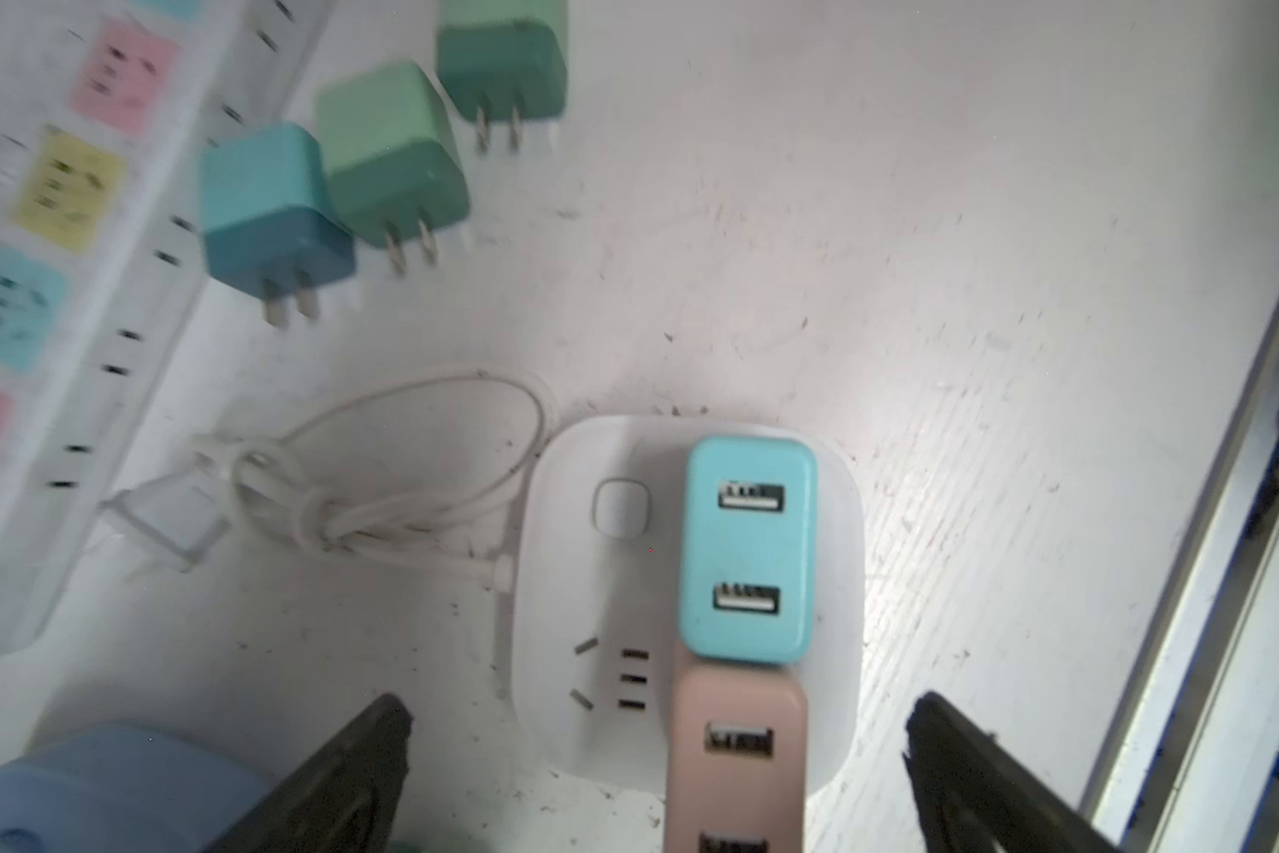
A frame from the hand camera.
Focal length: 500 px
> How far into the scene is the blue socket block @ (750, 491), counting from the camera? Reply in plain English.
The camera's distance to the blue socket block @ (750, 491) comes out to 10.2 centimeters.
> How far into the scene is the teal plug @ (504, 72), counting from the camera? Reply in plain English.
The camera's distance to the teal plug @ (504, 72) comes out to 16.8 centimeters.
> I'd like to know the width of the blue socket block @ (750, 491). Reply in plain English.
The blue socket block @ (750, 491) is approximately 2.5 centimeters in width.
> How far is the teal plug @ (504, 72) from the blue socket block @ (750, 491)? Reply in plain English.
From the teal plug @ (504, 72) to the blue socket block @ (750, 491) it is 15.8 centimeters.
